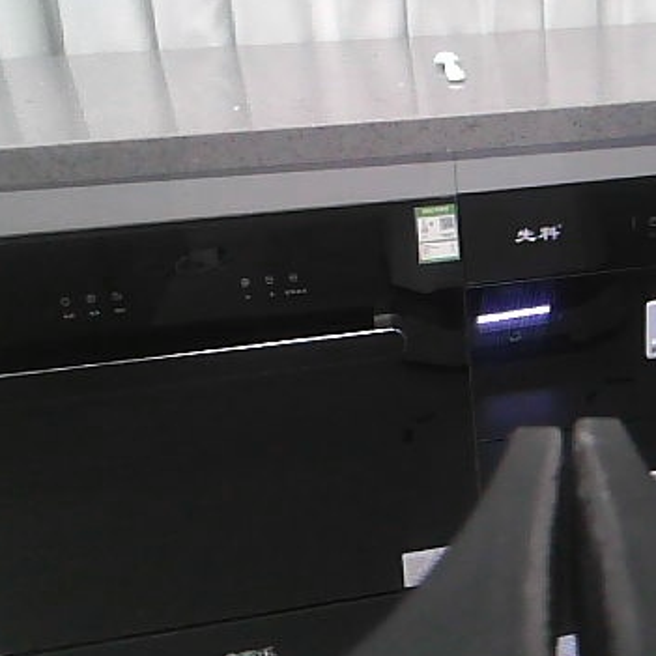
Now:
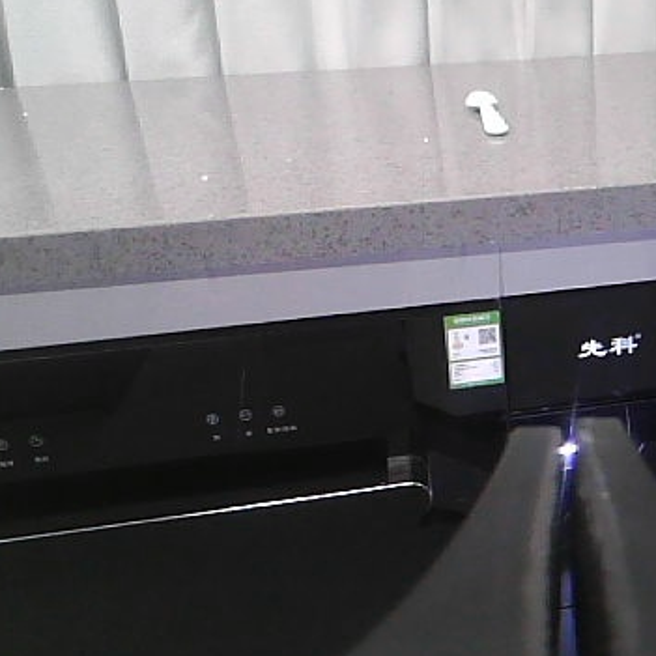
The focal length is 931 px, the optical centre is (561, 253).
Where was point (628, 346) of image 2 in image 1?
[553, 234]
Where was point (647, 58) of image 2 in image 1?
[590, 32]
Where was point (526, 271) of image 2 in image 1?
[474, 175]
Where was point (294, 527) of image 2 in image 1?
[304, 367]
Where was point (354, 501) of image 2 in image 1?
[349, 343]
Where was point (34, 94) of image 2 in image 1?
[81, 60]
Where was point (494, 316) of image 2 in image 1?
[452, 208]
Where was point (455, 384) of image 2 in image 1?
[423, 259]
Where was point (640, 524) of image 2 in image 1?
on the gripper
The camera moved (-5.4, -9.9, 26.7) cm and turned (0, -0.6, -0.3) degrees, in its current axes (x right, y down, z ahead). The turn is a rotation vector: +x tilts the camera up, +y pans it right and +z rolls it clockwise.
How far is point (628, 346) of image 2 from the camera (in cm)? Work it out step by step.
Match in image 1: (553, 234)
Lens distortion: small
Corrected for the turn = (553, 234) rotated by (0, 0.6, 0.3) degrees = (563, 234)
Disparity in y = 234 - 346 = -112 px
Pixels from centre = 234 - 253 = -19 px
Depth = (focal length * move down - pixels from centre * move ahead) / disparity = (931 * (-9.9) - (-19) * 26.7) / (-112) = (-9216.9 - (-507.3)) / (-112) = -8709.6 / (-112) = 77.8 cm
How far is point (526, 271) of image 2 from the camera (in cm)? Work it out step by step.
Match in image 1: (474, 175)
Lens distortion: small
Corrected for the turn = (474, 175) rotated by (0, 0.6, 0.3) degrees = (484, 175)
Disparity in y = 175 - 271 = -96 px
Pixels from centre = 175 - 253 = -78 px
Depth = (focal length * move down - pixels from centre * move ahead) / disparity = (931 * (-9.9) - (-78) * 26.7) / (-96) = (-9216.9 - (-2082.6)) / (-96) = -7134.3 / (-96) = 74.3 cm
